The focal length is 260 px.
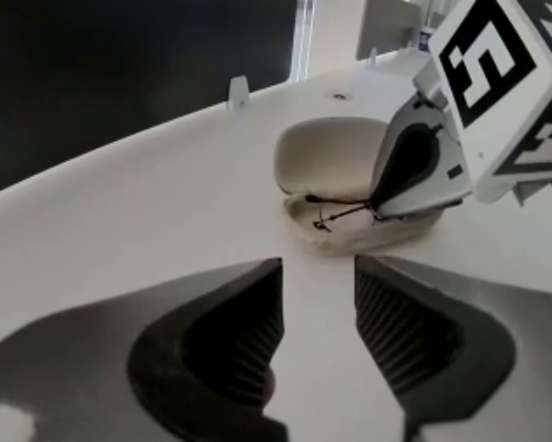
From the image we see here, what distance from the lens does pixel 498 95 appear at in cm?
6.9

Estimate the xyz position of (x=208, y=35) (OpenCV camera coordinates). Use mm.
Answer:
(-109, -258, 318)

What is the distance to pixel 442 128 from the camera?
145 mm

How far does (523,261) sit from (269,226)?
26.2cm

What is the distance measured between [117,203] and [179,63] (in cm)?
20.2

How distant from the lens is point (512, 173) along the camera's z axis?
8.9 centimetres

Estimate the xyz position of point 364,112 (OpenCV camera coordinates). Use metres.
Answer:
(0.168, -0.203, 0.455)

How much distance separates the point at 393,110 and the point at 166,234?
469 millimetres

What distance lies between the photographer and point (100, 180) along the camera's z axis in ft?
0.956

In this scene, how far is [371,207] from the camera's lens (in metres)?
0.236

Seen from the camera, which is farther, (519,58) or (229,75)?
(229,75)

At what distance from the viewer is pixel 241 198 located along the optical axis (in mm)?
284

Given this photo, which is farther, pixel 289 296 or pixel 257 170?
pixel 257 170

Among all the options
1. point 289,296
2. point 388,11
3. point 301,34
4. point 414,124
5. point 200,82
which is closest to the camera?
point 414,124

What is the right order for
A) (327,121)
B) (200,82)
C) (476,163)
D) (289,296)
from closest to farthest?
(476,163) < (289,296) < (327,121) < (200,82)

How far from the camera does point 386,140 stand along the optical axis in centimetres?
20.1

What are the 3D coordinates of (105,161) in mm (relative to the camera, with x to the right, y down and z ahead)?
(-219, -62, 314)

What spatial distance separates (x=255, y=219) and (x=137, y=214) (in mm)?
119

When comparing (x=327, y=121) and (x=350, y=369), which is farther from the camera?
(x=327, y=121)

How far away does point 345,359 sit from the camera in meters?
0.176

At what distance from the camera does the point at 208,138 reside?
14.40 inches

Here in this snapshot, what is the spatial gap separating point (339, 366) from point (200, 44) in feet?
1.315

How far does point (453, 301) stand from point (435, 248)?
0.199m
